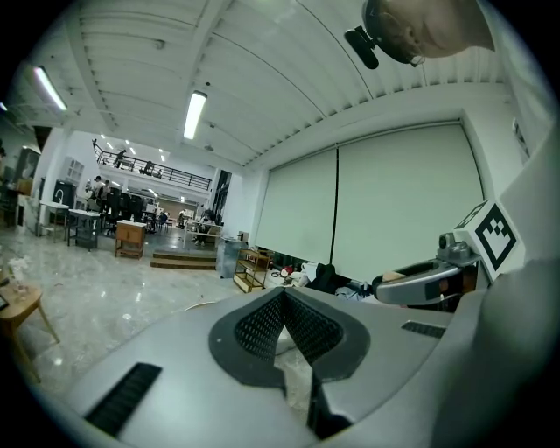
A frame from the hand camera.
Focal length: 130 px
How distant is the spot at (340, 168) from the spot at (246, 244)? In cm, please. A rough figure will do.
228 centimetres
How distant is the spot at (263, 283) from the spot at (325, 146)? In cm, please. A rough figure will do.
249 centimetres
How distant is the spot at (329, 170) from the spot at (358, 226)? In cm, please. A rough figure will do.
95 centimetres
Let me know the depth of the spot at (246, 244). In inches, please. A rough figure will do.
108 inches
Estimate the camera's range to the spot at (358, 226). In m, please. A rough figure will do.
1.45 metres
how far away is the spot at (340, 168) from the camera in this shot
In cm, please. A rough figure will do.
171 centimetres
